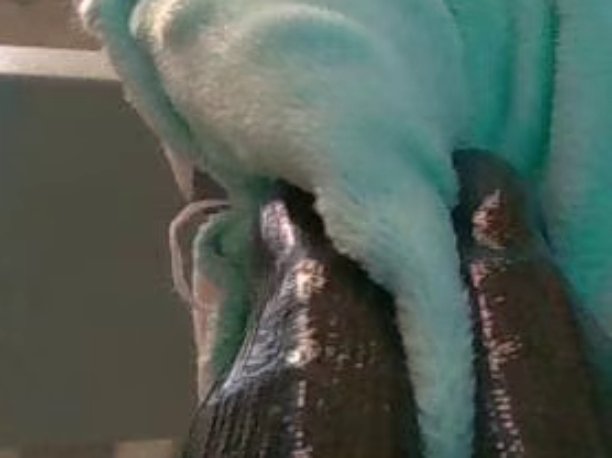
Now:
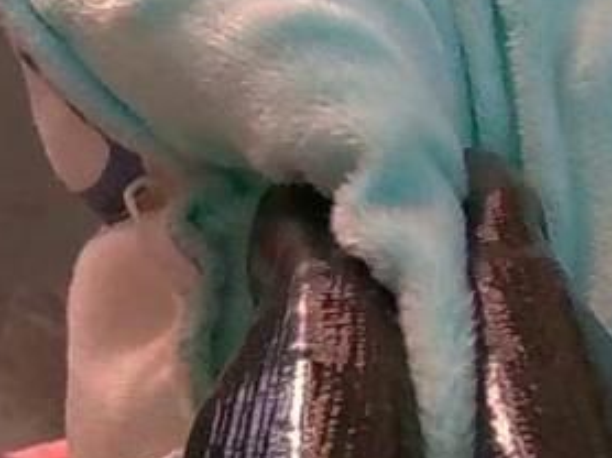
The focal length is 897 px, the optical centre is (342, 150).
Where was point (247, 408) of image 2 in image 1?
on the gripper
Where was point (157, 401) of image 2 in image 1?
out of view
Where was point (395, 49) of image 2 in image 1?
moved
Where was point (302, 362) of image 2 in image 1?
moved
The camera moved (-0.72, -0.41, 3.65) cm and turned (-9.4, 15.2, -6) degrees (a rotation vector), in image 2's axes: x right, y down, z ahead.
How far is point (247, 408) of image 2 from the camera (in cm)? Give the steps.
Match in image 1: it moves with the camera, so can't triangulate
Estimated depth ≈ 6.4 cm
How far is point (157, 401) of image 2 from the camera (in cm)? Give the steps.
Match in image 1: out of view, so can't triangulate
Estimated depth ≈ 12.1 cm
